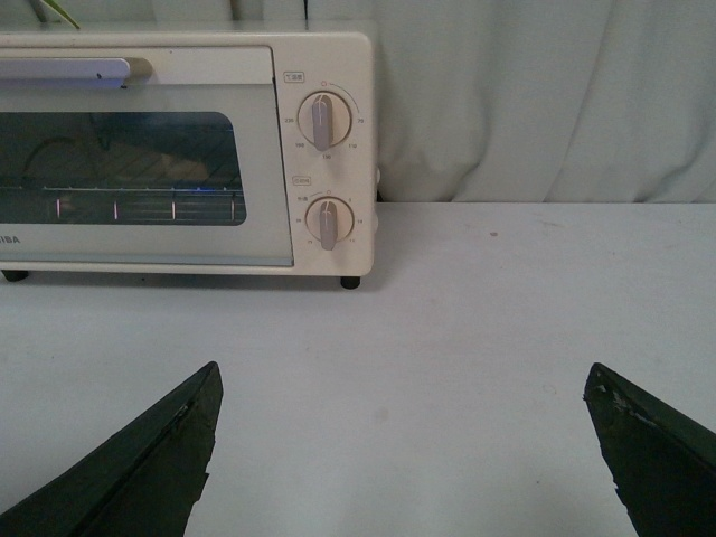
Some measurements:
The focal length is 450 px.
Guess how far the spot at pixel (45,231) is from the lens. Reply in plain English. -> 0.358m, roughly.
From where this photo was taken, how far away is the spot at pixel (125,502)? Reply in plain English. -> Looks like 0.065m.
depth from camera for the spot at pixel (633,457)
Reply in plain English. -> Estimated at 0.084m.
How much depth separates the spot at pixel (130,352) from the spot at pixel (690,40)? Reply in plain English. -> 0.106m more distance.
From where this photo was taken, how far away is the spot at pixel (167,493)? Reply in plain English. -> 0.077m or so.
